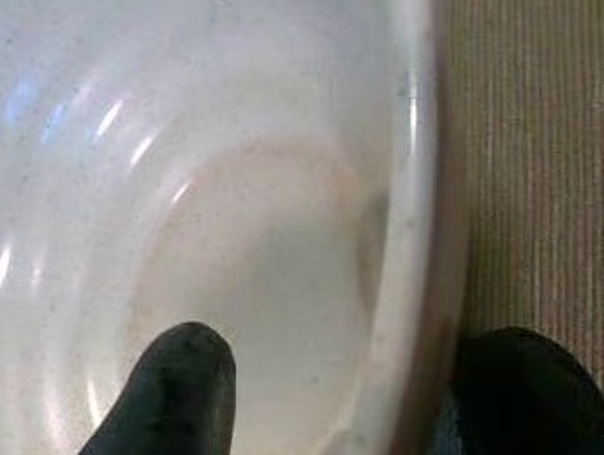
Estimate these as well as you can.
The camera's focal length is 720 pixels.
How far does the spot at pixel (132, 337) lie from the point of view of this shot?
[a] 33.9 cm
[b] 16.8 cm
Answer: b
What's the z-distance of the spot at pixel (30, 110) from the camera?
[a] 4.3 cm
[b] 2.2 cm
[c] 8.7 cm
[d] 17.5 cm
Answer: d
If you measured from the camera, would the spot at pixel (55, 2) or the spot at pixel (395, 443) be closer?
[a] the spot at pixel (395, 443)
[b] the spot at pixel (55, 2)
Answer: a
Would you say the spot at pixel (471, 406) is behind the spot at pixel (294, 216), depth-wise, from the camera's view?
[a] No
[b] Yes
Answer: a
